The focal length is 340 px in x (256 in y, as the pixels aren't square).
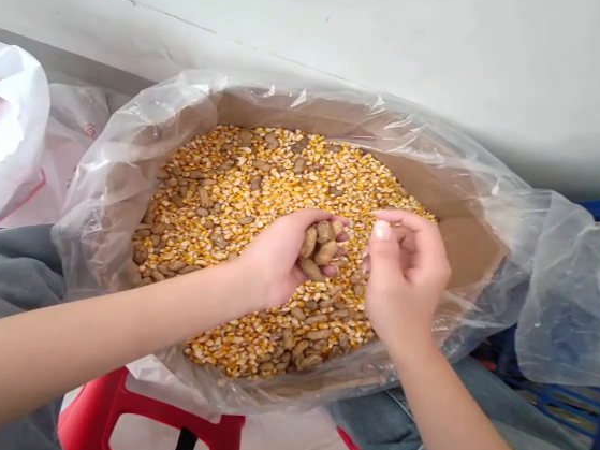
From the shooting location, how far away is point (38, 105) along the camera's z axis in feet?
0.978

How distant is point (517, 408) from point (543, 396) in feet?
0.296

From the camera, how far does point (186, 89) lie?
34.4cm

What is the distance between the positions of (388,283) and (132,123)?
0.997 ft

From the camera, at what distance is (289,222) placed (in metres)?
0.237

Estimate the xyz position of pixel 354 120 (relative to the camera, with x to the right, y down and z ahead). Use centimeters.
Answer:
(6.2, -16.9, 42.8)

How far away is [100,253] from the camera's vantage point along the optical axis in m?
0.315

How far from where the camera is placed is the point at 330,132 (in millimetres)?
483

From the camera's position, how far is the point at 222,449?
0.515 m

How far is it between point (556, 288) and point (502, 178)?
6.56 inches

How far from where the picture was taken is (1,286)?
189 mm

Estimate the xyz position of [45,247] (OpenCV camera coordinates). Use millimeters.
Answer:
(-263, 32, 312)

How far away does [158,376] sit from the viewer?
1.203 feet

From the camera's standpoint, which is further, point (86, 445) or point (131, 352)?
point (86, 445)

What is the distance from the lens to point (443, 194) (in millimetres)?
507

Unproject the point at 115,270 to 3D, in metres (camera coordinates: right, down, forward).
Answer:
(-0.193, 0.063, 0.327)

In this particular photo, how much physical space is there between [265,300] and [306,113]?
0.312 m

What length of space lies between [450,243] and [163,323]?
500 millimetres

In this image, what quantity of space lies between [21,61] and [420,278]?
1.488 ft
